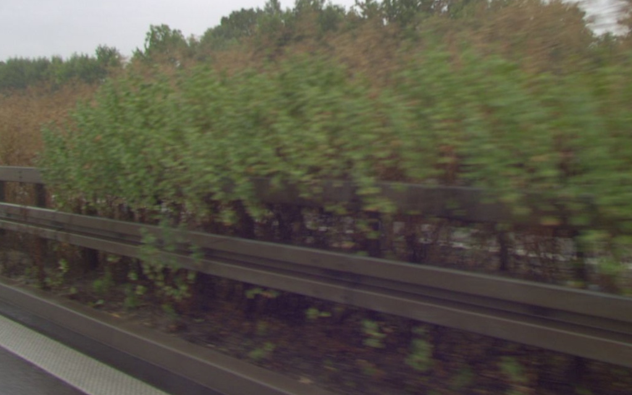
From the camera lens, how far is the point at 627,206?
8.57ft

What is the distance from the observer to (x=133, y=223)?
11.1 metres

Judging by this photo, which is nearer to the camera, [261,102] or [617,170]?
[617,170]

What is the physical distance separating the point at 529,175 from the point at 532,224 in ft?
0.81

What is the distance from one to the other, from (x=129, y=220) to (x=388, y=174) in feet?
24.5

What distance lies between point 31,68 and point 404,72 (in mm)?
82611

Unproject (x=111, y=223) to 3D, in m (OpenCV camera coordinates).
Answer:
(-3.44, 0.41, 10.65)

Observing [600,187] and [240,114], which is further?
[240,114]

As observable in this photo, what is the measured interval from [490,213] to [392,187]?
0.63 metres

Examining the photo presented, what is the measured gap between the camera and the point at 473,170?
306 cm

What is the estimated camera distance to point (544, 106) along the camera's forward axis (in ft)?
9.63

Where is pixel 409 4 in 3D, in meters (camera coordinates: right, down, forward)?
(0.64, -1.28, 4.07)

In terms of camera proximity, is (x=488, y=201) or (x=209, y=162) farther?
(x=209, y=162)

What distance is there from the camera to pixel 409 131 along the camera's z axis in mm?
3275

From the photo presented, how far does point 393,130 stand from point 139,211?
8.52m

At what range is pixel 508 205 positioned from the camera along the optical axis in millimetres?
3020

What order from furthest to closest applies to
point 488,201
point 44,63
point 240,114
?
1. point 44,63
2. point 240,114
3. point 488,201

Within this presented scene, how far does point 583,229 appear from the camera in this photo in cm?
273

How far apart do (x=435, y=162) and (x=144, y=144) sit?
2895 mm

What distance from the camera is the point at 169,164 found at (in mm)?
5042

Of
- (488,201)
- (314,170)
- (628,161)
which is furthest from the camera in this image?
(314,170)

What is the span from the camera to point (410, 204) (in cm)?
336

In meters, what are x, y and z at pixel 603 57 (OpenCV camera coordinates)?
(1.64, -0.77, 3.40)
